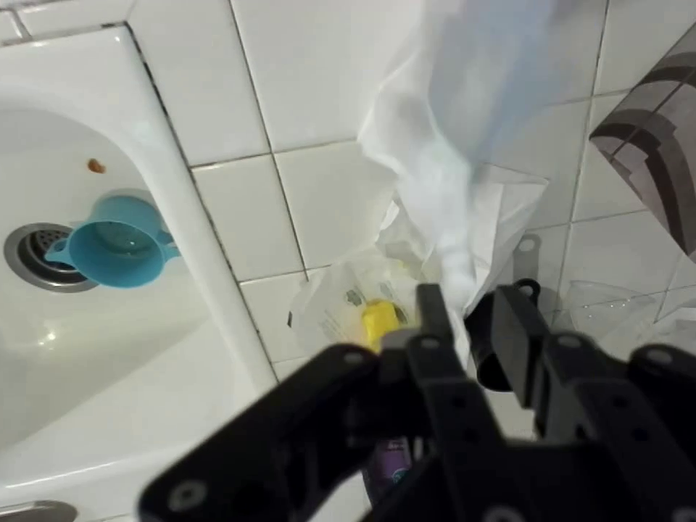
The camera sees the sink at x=210, y=282 at a depth of 17.2 inches.
In this image, the depth of point x=685, y=375 is roughly 4.3 inches.
From the camera, point x=38, y=448 is more distant than point x=454, y=431 by 22.6 inches.
From where the picture was taken, point x=498, y=70 is about 13.4 inches away.
The distance from the camera to point x=623, y=22 is 12.8 inches.
The depth of point x=380, y=188 is 15.5 inches.
Looking through the camera, point x=636, y=148 is about 13.1 inches away.
